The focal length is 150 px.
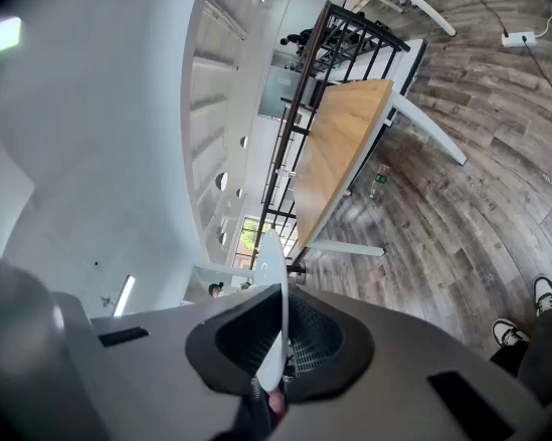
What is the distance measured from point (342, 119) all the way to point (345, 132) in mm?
120

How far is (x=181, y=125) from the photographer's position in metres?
1.31

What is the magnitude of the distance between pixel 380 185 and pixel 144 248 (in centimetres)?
342.9

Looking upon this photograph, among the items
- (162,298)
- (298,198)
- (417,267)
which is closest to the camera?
(417,267)

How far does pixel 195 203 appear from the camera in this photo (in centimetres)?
230.0

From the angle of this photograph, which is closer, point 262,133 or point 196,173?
point 196,173

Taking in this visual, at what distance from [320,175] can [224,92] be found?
18.796ft

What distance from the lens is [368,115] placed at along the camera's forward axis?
1.395 ft

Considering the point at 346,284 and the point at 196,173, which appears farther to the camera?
the point at 196,173

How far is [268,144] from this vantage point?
576.9cm

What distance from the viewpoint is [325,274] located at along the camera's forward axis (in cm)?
185.3

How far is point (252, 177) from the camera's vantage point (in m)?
6.70

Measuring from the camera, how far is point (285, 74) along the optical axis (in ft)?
13.62

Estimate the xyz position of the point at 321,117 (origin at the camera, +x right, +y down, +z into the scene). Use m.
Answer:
(0.348, -0.807, 1.001)

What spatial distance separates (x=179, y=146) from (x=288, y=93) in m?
5.31

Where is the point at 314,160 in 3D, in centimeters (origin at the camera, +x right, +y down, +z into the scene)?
(26.7, -42.4, 99.4)

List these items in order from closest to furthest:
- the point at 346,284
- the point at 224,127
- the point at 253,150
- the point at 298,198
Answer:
the point at 298,198 < the point at 346,284 < the point at 224,127 < the point at 253,150

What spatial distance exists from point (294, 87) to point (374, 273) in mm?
6399

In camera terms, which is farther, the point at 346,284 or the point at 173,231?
the point at 173,231

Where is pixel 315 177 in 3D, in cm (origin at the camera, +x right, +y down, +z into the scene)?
(24.7, -27.3, 91.3)

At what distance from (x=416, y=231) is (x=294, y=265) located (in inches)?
94.51

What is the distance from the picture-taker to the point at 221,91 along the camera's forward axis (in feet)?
13.06

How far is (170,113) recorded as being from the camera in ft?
3.94
